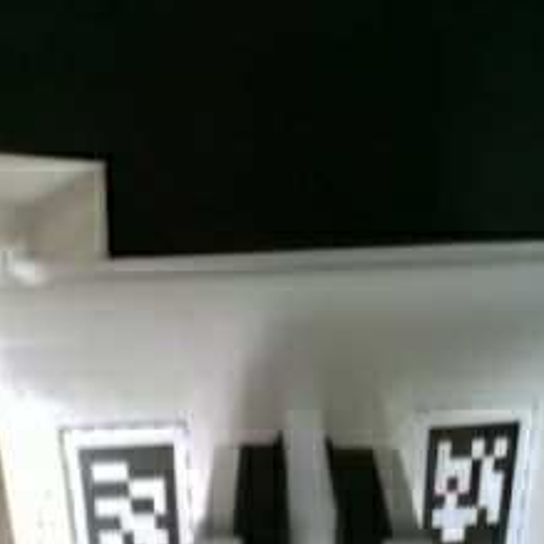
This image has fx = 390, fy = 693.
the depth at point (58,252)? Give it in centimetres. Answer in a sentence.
Point (58,252) is at a depth of 9.8cm.
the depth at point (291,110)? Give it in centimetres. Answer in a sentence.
Point (291,110) is at a depth of 12.9cm.
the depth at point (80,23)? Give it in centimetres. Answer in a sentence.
Point (80,23) is at a depth of 12.4cm.
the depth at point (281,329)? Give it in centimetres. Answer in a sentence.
Point (281,329) is at a depth of 8.3cm.
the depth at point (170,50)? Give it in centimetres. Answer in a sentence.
Point (170,50) is at a depth of 12.6cm.
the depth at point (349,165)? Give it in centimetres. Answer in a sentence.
Point (349,165) is at a depth of 13.2cm.
